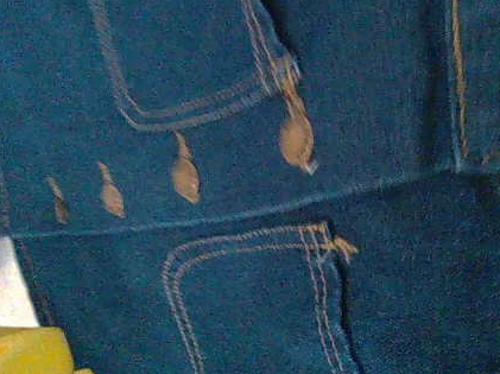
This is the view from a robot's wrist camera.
The stitched pocket at (264, 340) sits 21 cm from the camera.
With the gripper as reference, the stitched pocket at (264, 340) sits to the left.
